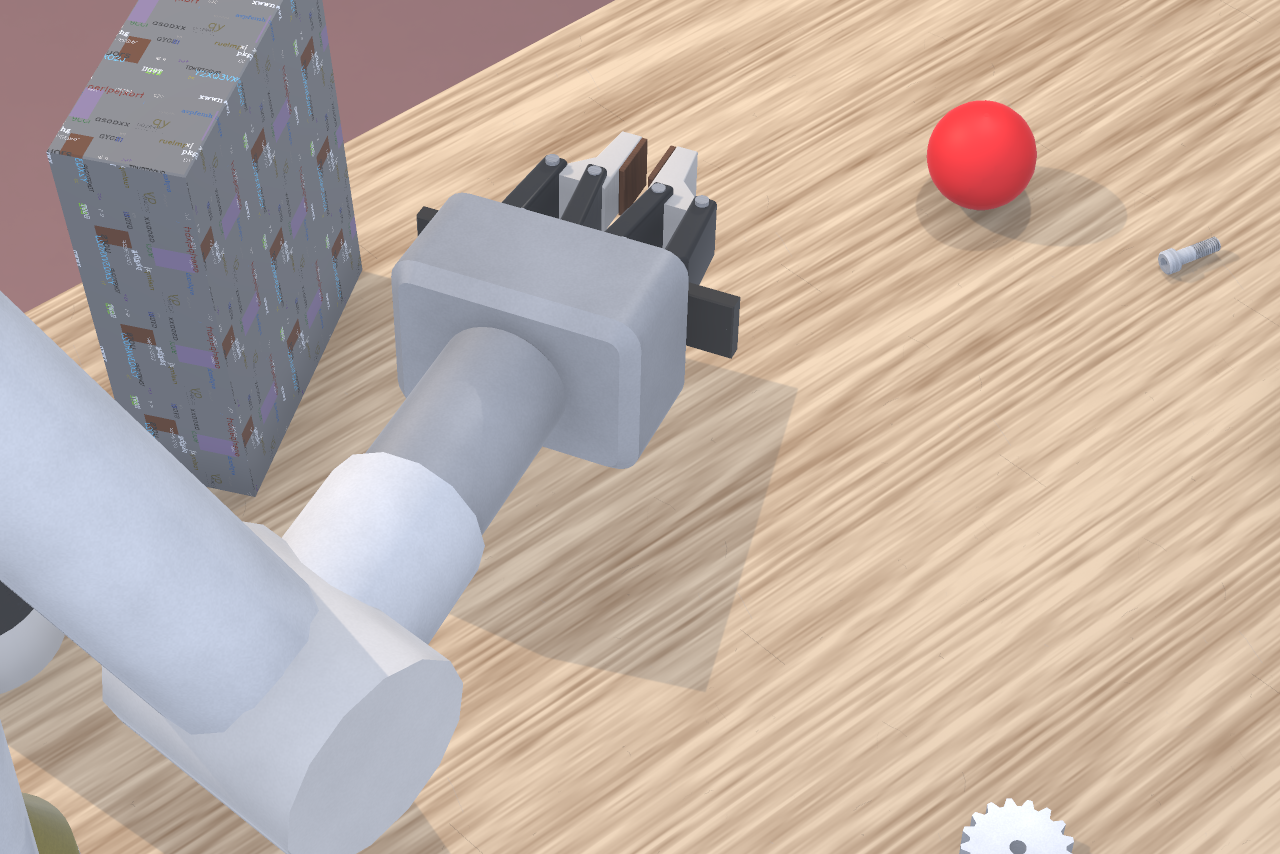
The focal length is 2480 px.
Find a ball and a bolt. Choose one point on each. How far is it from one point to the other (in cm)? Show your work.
Ball: at (981, 155), depth ~ 126.3 cm
Bolt: at (1186, 255), depth ~ 126.9 cm
Gap in the image plane ~ 11.7 cm
Depth gap = 126.9 - 126.3 = 0.6 cm
Distance = sqrt(gap in the image plane**2 + depth gap**2) = sqrt(11.7**2 + 0.6**2) = 11.7 cm
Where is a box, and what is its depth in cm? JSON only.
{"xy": [212, 222], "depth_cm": 106.5}
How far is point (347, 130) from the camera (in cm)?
253.2
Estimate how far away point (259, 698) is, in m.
0.617
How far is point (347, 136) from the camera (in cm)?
252.6
